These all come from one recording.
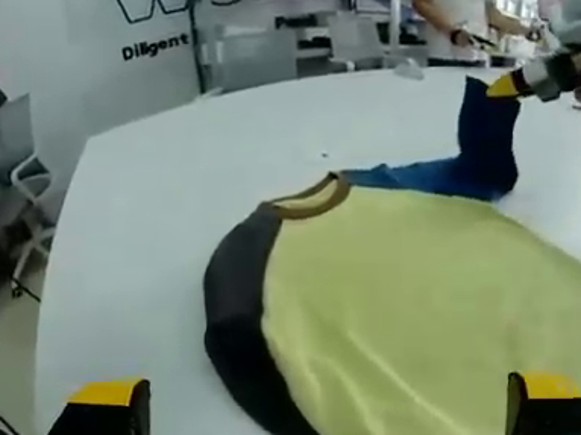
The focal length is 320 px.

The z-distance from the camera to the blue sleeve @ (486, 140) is 379 mm.
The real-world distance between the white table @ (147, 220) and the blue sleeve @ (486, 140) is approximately 490 mm.
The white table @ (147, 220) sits 430 mm from the camera.
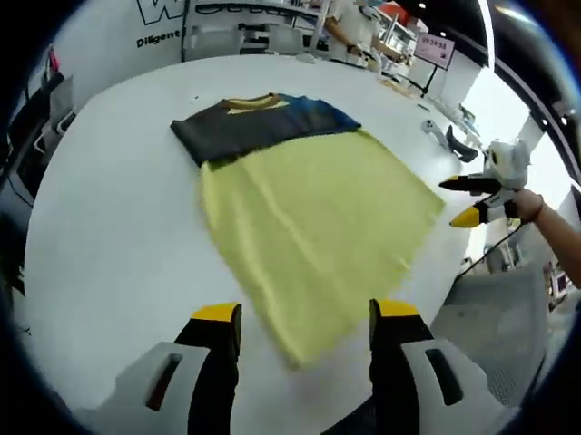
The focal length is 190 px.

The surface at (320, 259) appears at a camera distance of 189 mm.
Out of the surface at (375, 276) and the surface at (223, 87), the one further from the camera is the surface at (223, 87).
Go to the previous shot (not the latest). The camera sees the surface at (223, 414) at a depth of 210 mm.
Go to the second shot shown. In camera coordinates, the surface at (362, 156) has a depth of 312 mm.
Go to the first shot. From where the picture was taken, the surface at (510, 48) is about 2858 mm away.
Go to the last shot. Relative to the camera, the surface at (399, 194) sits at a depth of 279 mm.
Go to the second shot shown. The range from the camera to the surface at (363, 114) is 445 mm.
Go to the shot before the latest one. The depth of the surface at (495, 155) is 390 mm.
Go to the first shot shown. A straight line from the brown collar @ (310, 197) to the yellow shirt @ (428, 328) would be 238 mm long.
